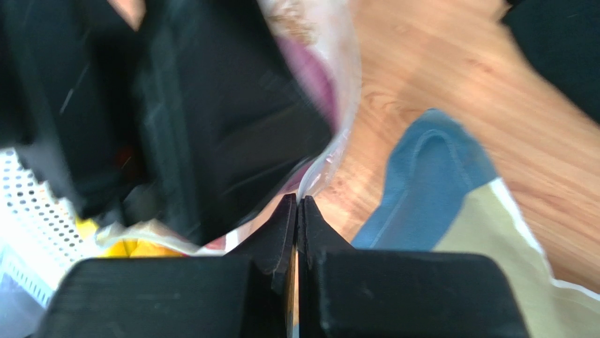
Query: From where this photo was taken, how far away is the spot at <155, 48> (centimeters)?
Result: 6.7
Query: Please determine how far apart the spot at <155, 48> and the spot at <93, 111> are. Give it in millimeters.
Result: 23
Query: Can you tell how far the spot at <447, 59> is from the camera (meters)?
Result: 0.282
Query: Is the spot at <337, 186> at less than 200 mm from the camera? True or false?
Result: false
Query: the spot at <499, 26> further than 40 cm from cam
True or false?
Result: false
